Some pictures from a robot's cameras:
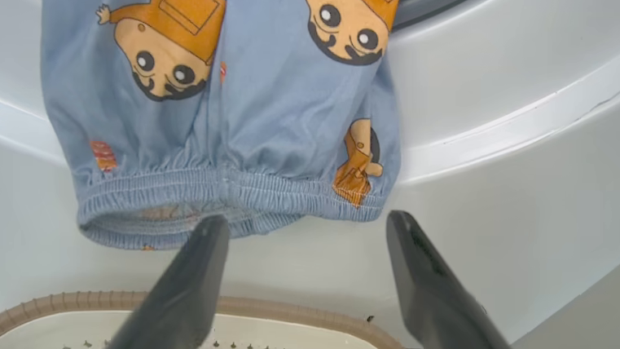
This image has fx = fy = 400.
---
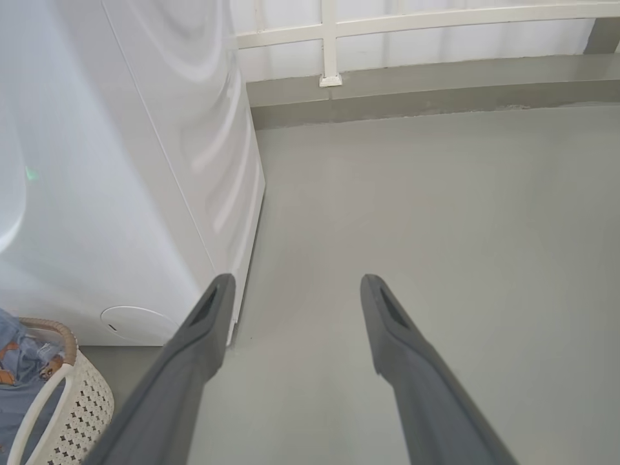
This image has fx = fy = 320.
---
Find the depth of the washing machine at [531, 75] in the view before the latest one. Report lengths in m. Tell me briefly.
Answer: Estimated at 0.182 metres.
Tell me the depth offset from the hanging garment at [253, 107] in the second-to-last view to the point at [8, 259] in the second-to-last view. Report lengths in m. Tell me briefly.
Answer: 0.118 metres farther.
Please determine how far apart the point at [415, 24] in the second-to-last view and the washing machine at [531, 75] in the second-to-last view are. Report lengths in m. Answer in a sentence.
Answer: It comes to 0.062 metres.
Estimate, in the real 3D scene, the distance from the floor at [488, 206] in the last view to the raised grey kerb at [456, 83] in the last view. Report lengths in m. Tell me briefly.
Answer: Around 0.474 metres.
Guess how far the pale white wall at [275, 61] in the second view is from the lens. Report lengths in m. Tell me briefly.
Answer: 1.020 metres.
